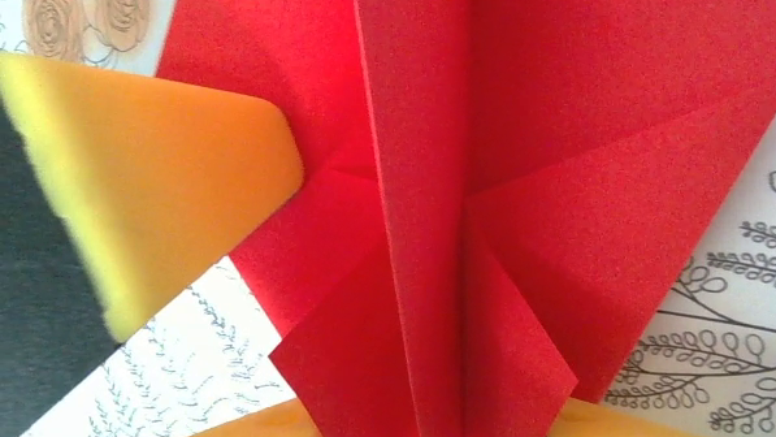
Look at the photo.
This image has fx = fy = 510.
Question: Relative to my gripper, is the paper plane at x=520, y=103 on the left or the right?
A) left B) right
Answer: B)

